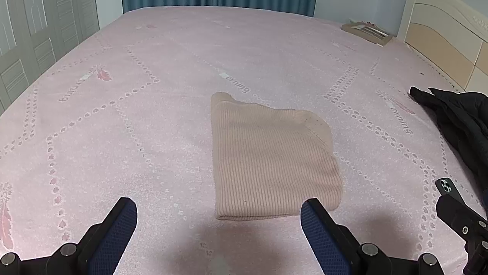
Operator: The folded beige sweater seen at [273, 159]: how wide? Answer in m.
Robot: It's about 0.196 metres across.
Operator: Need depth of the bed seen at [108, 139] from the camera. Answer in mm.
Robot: That's 433 millimetres.
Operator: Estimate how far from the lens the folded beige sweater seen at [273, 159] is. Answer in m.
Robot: It's 0.345 metres away.
